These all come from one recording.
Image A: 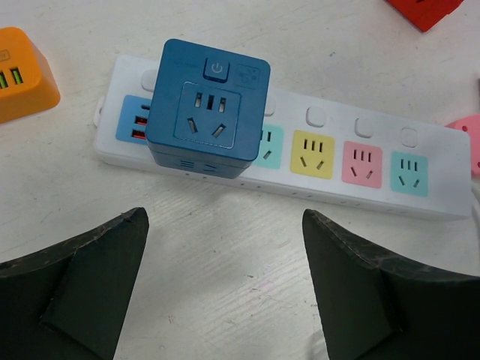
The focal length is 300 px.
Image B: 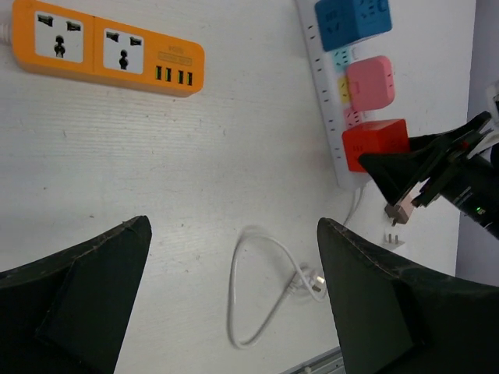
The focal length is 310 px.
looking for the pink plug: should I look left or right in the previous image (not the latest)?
Right
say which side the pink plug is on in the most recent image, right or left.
Right
